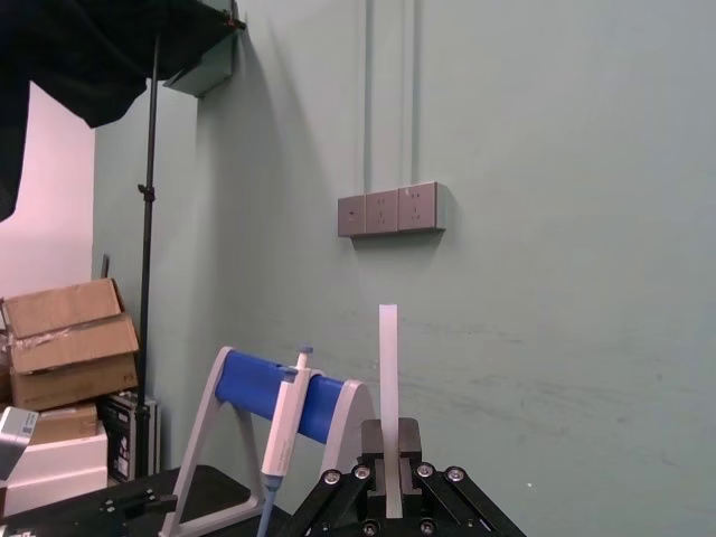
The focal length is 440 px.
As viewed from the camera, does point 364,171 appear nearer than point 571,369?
No

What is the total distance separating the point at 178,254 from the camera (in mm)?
1576

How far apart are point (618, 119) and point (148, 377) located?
5.764 feet

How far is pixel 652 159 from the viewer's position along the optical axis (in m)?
0.607

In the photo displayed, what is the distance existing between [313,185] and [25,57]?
2.514ft

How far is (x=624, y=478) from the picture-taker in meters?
0.617

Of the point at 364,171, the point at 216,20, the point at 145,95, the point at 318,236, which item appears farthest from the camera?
the point at 145,95

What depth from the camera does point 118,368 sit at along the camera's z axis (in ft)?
5.651

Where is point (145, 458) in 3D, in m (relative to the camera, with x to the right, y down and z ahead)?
(-0.687, 0.579, 1.385)

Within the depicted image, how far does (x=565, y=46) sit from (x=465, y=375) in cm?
56.7

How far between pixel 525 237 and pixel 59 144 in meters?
2.434

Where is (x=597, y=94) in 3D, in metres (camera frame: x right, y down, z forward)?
(0.353, -0.272, 0.656)

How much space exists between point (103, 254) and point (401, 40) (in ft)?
6.376

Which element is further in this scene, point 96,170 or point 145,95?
point 96,170

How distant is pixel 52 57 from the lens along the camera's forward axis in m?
1.077

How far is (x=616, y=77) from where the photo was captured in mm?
641

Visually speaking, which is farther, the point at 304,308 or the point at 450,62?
the point at 304,308

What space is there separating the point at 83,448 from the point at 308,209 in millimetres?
1210

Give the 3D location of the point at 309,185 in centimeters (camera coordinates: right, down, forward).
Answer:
(-13.2, -22.5, 109.4)

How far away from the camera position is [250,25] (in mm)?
1301

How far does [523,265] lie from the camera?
726 millimetres

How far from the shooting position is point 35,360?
4.999 ft

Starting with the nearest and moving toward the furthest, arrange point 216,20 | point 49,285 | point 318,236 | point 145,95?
1. point 318,236
2. point 216,20
3. point 145,95
4. point 49,285
